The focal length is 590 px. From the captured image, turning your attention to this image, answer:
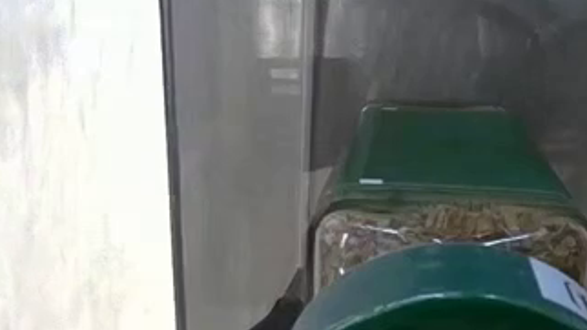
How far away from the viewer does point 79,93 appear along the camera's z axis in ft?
0.574

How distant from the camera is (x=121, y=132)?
17.6cm

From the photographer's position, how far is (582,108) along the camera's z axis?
0.152 metres

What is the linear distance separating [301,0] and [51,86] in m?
0.074

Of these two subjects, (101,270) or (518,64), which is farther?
(101,270)

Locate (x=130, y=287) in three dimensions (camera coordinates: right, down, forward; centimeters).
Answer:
(-5.0, 3.9, 19.0)

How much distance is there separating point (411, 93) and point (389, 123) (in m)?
0.029

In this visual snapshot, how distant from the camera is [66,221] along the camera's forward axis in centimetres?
18.7

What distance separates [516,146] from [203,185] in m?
0.096

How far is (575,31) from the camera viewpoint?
0.482ft

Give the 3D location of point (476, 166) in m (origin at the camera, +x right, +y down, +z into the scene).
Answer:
(0.030, 0.000, 0.094)

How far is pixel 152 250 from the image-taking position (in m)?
0.185

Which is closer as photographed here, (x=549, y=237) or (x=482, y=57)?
(x=549, y=237)

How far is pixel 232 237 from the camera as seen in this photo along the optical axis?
180 mm

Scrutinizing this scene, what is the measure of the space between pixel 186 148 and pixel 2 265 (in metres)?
0.073

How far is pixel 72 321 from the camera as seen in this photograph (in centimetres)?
19.7

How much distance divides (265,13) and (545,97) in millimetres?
77

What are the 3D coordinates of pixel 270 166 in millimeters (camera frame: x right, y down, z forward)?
(-6, 1, 171)

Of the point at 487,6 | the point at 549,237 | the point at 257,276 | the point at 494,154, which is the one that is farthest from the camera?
the point at 257,276

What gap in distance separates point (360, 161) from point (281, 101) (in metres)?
0.069

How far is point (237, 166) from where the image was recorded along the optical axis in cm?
17.3

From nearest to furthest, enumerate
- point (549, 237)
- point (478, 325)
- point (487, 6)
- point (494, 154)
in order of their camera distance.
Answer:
point (478, 325) < point (549, 237) < point (494, 154) < point (487, 6)

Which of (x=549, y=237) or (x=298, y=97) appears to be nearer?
(x=549, y=237)
